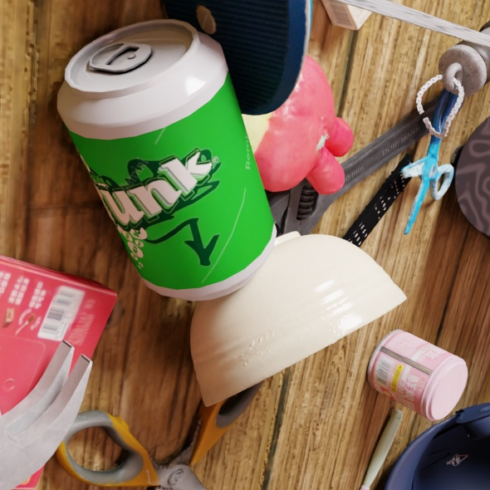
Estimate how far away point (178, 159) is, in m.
0.38
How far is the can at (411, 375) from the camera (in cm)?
74.7
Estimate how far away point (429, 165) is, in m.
0.65
